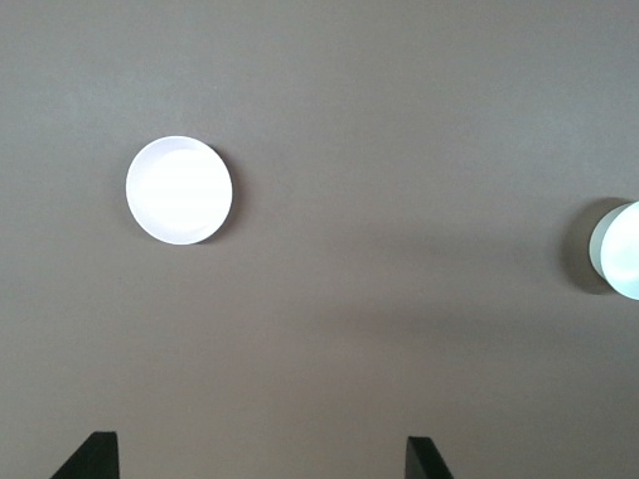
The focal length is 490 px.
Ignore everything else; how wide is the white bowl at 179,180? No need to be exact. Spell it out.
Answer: five inches
